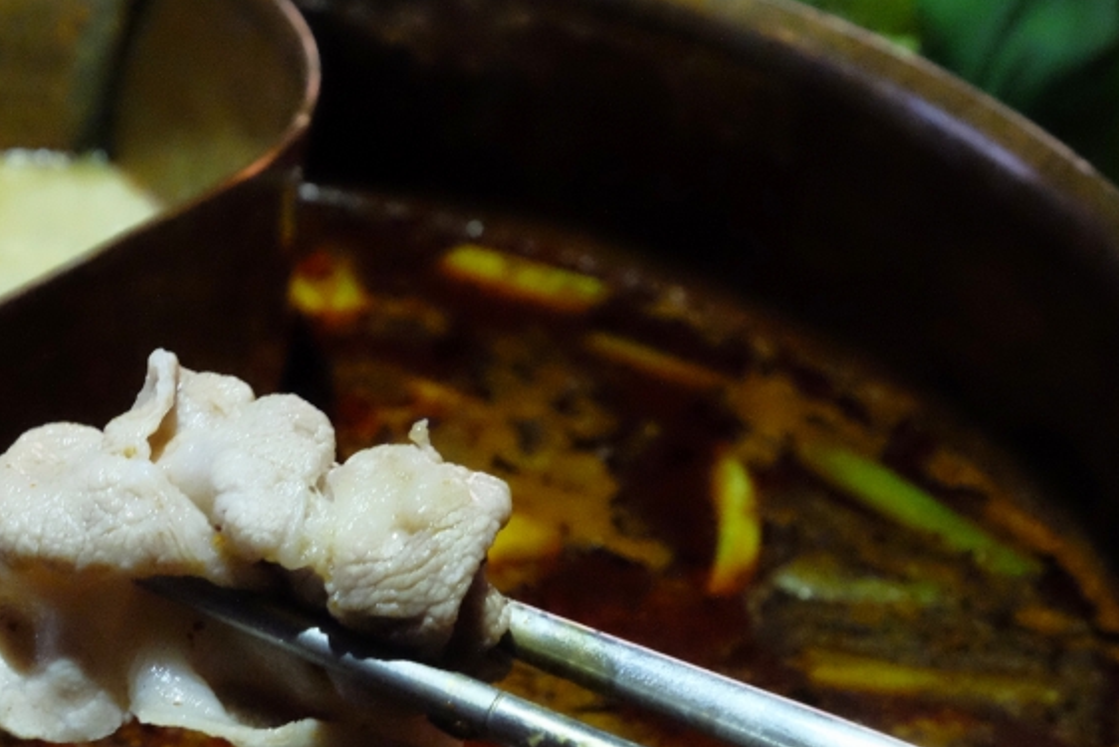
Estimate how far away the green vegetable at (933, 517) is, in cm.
46.6
